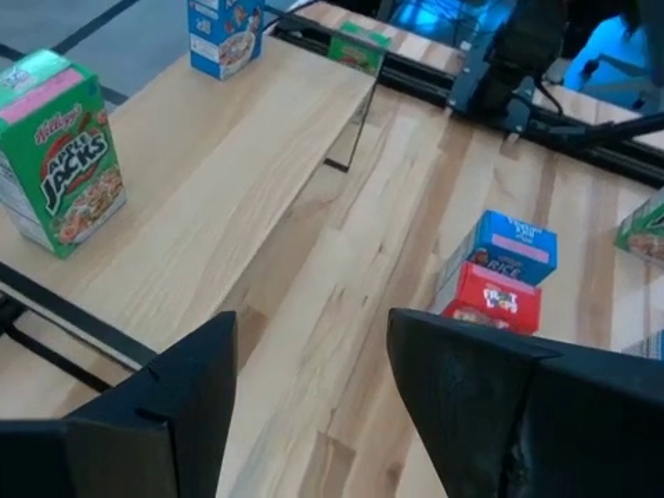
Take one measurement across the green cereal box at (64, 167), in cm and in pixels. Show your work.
Real size ≈ 12.2 cm
Endpoints: (8, 70), (98, 225)
Apparent size = √((98 − 8)² + (225 − 70)²) = 179 px
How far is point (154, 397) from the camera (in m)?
0.064
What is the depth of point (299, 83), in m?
0.488
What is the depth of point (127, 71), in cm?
202.8
